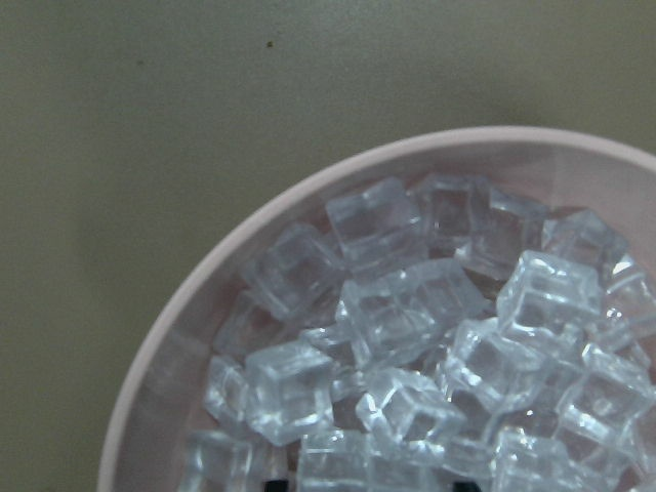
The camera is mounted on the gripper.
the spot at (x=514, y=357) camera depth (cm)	15.2
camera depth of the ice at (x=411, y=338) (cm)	15.6
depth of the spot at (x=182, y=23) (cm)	19.9
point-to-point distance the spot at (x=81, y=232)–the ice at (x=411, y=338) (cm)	14.7
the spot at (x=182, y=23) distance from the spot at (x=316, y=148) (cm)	7.6
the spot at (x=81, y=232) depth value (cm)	20.5
